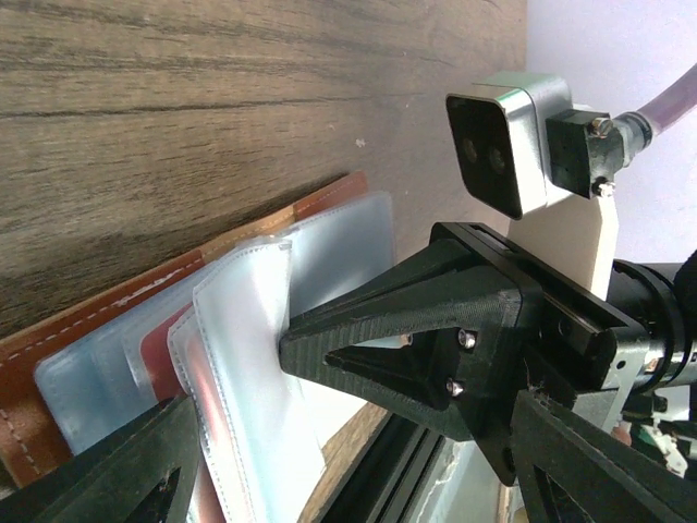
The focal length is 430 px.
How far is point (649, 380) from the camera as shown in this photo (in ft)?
0.56

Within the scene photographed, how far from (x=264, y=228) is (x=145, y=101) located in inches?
2.07

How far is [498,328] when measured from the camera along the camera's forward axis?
141 millimetres

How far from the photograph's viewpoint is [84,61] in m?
0.09

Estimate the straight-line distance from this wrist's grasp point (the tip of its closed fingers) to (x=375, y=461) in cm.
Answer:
17.4

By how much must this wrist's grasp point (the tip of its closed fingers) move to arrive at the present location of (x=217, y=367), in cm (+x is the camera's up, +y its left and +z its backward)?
(0.7, 3.7, -1.9)

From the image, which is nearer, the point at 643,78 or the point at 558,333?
the point at 558,333

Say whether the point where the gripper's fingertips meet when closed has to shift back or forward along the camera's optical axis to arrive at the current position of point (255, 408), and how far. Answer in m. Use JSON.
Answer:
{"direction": "forward", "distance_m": 0.035}

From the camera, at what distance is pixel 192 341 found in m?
0.11

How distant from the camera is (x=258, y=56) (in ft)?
0.46

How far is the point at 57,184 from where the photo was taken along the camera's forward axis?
0.09 metres

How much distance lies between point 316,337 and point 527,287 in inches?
2.82

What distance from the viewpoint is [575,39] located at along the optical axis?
570 millimetres

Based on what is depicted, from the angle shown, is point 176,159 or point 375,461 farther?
point 375,461

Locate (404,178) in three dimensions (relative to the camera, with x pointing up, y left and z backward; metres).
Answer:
(0.051, -0.030, -0.251)

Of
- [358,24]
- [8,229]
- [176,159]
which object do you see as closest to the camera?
[8,229]

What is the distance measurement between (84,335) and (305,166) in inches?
3.90

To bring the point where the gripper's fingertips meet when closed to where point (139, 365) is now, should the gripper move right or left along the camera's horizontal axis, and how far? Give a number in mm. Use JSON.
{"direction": "left", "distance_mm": 50}

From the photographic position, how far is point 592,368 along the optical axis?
0.13 meters

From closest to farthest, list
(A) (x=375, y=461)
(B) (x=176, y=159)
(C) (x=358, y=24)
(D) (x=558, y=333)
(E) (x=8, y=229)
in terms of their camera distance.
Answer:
(E) (x=8, y=229) < (B) (x=176, y=159) < (D) (x=558, y=333) < (C) (x=358, y=24) < (A) (x=375, y=461)

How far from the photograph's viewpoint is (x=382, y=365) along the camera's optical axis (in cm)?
16.4

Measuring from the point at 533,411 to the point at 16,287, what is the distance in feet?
0.35

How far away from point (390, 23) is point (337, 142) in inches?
3.31

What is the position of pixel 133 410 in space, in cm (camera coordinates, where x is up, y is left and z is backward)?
(-3.5, 5.2, -10.1)

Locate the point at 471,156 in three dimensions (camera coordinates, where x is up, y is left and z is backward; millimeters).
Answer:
(40, -43, -155)

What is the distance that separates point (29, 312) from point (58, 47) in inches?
2.21

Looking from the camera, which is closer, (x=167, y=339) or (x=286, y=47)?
(x=167, y=339)
